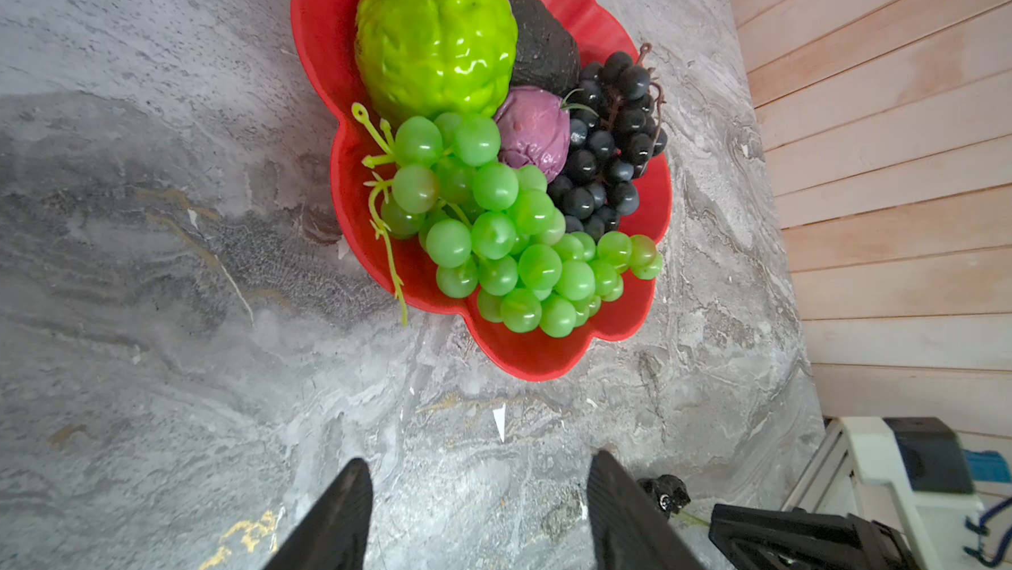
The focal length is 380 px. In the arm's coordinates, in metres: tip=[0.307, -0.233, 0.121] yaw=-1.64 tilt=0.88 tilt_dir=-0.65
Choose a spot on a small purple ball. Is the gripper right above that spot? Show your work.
Small purple ball: pixel (533, 120)
Spot straight below the gripper: (348, 419)
Gap right in the image ≈ 0.070 m
Gap up in the image ≈ 0.142 m
Image right, in the arm's axes = (cos(yaw), sin(yaw)) = (cos(-1.64), sin(-1.64)) = (-0.069, -0.998)
Image up, in the arm's axes = (-sin(yaw), cos(yaw)) = (0.998, -0.069)
Move = gap right · image right + gap up · image up = 0.070 · (-0.069, -0.998) + 0.142 · (0.998, -0.069) = (0.137, -0.080) m
New position = tip + move = (0.307, -0.233) + (0.137, -0.080) = (0.444, -0.313) m
Distance to move = √(0.137² + (-0.080)²) = 0.159 m
Lined up (within 0.02 m)? 0.159 ≥ 0.02, so no
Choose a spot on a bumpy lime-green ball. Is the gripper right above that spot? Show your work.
Bumpy lime-green ball: pixel (435, 49)
Spot straight below the gripper: (348, 419)
Gap right in the image ≈ 0.002 m
Gap up in the image ≈ 0.140 m
Image right, in the arm's axes = (cos(yaw), sin(yaw)) = (cos(-1.64), sin(-1.64)) = (-0.069, -0.998)
Image up, in the arm's axes = (-sin(yaw), cos(yaw)) = (0.998, -0.069)
Move = gap right · image right + gap up · image up = 0.002 · (-0.069, -0.998) + 0.140 · (0.998, -0.069) = (0.140, -0.012) m
New position = tip + move = (0.307, -0.233) + (0.140, -0.012) = (0.447, -0.245) m
Distance to move = √(0.140² + (-0.012)²) = 0.141 m
Lined up (within 0.02 m)? 0.141 ≥ 0.02, so no
